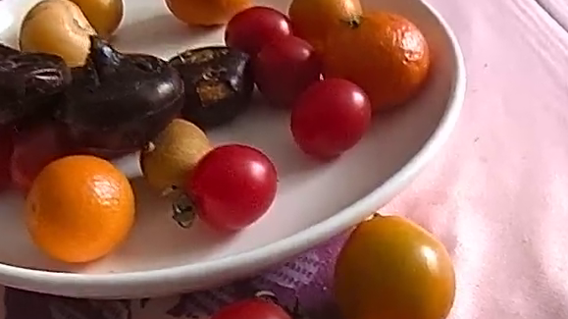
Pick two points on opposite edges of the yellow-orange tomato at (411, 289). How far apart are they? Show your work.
Real span ~ 3.7 cm
Edge pixels: (338, 253), (451, 310)
Span in the image = sqrt((451 - 338)**2 + (310 - 253)**2) = 127 px
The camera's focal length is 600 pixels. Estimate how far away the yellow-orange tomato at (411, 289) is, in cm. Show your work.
Depth = focal length * real span / span in the image = 600 * 3.7 / 127 = 17.5 cm
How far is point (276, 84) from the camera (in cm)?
24.8
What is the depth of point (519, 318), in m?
0.20
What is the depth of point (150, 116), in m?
0.19
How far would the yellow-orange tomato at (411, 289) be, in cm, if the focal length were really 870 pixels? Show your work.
Depth = focal length * real span / span in the image = 870 * 3.7 / 127 = 25.3 cm
